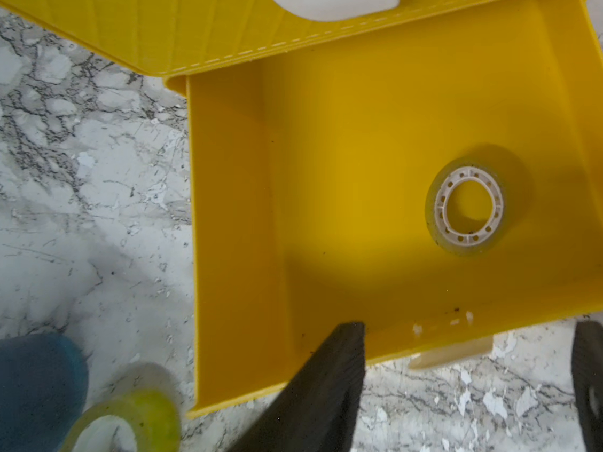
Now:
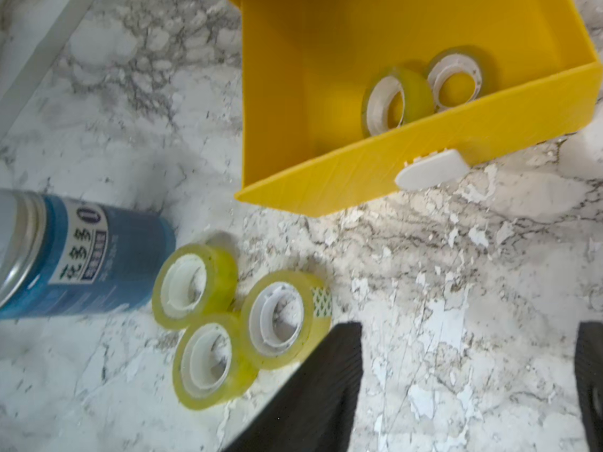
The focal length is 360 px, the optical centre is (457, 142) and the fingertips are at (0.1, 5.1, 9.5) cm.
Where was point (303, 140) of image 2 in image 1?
[270, 254]
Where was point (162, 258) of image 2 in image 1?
[68, 405]
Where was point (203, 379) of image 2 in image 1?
out of view
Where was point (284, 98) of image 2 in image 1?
[246, 203]
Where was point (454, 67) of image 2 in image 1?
[466, 177]
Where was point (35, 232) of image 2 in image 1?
out of view
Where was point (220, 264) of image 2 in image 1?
[155, 428]
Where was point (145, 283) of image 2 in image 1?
[41, 444]
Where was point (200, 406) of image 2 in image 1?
out of view
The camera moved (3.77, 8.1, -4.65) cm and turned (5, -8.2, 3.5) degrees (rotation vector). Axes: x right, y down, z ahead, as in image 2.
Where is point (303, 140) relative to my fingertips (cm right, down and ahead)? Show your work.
Same point in image 1: (270, 254)
Lens distortion: small
Corrected for the turn = (270, 254) rotated by (-5, 8.2, -3.5) degrees = (334, 291)
Parallax in y = 291 - 140 = 151 px
Pixels from centre = 291 - 142 = 149 px
Depth = (focal length · move down - pixels from centre · move ahead) / parallax = (360 · 8.1 - 149 · (-4.65)) / 151 = (2916 - (-692.85)) / 151 = 3608.85 / 151 = 23.9 cm
Right of the camera = (x - centre x) · depth / focal length = (303 - 457) · 23.9 / 360 = -10.2 cm
Down from the camera = (y - centre y) · depth / focal length = (140 - 142) · 23.9 / 360 = -0.1 cm
From the fingertips = (right, down, depth) - fingertips = (-10.2, -0.1, 23.9) - (0.1, 5.1, 9.5) = (-10.3, -5.2, 14.4) cm
Is that point where the fingertips would close? no
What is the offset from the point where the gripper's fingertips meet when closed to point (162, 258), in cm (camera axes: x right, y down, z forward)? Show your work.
Same point in image 1: (68, 405)
Lens distortion: small
Corrected for the turn = (68, 405) rotated by (-5, 8.2, -3.5) degrees = (160, 438)
Parallax in y = 438 - 258 = 180 px
Pixels from centre = 438 - 142 = 296 px
Depth = (focal length · move down - pixels from centre · move ahead) / parallax = (360 · 8.1 - 296 · (-4.65)) / 180 = (2916 - (-1376.4)) / 180 = 4292.4 / 180 = 23.8 cm
Right of the camera ≈ -19.6 cm
Down from the camera ≈ 7.2 cm
From the fingertips = (right, down, depth) - fingertips = (-19.6, 7.2, 23.8) - (0.1, 5.1, 9.5) = (-19.7, 2.1, 14.3) cm
Is that point where the fingertips would close? no
